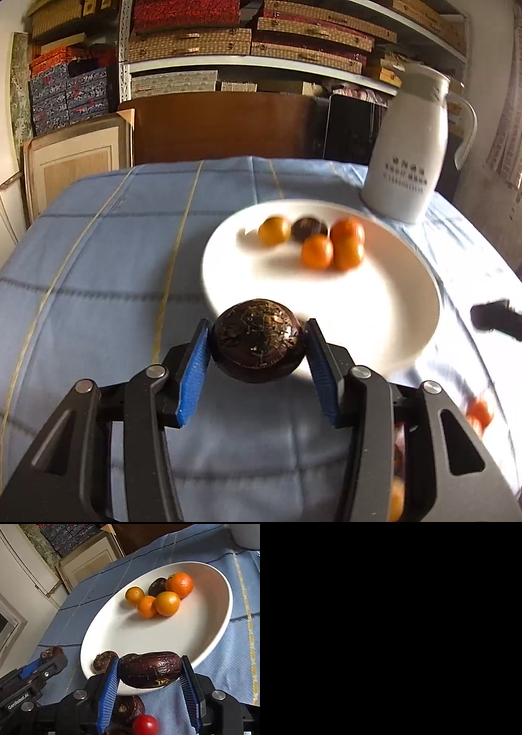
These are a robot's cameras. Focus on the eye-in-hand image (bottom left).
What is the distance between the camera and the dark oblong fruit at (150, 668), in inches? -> 4.2 inches
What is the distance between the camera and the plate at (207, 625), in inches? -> 8.7 inches
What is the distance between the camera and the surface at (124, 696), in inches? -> 8.4 inches
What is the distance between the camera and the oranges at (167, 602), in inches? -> 10.2 inches
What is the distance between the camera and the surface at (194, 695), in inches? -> 3.1 inches
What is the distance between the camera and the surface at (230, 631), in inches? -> 8.0 inches
